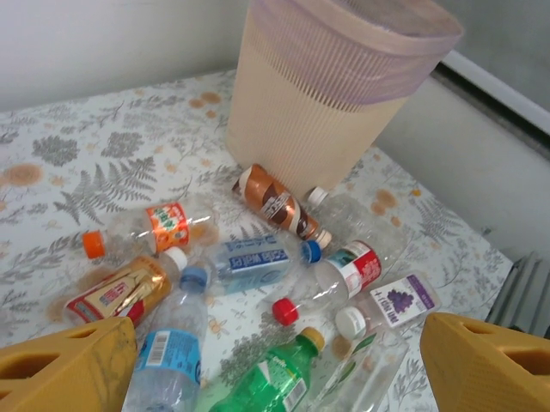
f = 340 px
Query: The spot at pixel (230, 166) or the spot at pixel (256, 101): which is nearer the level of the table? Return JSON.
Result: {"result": "spot at pixel (230, 166)"}
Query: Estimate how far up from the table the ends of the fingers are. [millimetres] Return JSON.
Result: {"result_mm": 313}
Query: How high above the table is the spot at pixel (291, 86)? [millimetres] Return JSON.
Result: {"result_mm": 193}
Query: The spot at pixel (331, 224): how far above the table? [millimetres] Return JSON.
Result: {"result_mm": 22}
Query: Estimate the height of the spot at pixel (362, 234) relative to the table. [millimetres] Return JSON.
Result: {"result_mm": 15}
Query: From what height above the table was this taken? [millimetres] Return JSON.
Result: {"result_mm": 402}
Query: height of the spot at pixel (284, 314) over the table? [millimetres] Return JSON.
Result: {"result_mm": 32}
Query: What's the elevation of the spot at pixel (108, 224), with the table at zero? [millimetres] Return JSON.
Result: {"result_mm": 0}
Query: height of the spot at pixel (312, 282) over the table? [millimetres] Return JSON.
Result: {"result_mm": 38}
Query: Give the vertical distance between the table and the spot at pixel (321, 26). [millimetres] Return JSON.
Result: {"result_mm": 276}
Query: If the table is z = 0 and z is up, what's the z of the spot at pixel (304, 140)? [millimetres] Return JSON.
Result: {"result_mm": 133}
